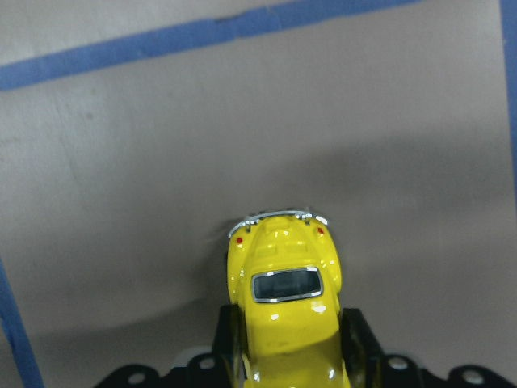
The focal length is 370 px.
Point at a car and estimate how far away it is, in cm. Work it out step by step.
Position in the image: (284, 266)
Opposite edges: (237, 304), (338, 297)
Size in pixels = sqrt((338 - 237)**2 + (304 - 297)**2) = 101 px
Physical size ~ 3.8 cm
Depth = focal length * physical size / size in pixels = 370 * 3.8 / 101 = 13.9 cm
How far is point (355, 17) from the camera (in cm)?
15.1
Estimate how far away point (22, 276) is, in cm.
17.2
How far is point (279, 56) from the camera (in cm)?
15.4
